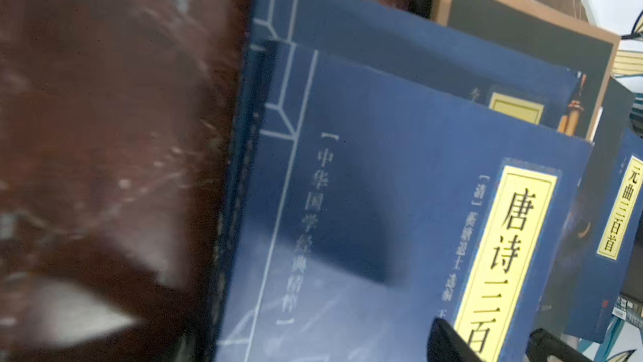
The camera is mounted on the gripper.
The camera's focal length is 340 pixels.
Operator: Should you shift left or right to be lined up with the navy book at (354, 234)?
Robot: From what I can see, right.
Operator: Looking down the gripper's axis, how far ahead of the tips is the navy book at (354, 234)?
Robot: About 0.6 centimeters along the axis.
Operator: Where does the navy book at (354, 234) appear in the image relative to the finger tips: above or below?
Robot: The navy book at (354, 234) appears above the finger tips in the image.
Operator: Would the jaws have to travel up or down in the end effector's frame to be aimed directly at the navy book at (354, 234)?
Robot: Shift up.
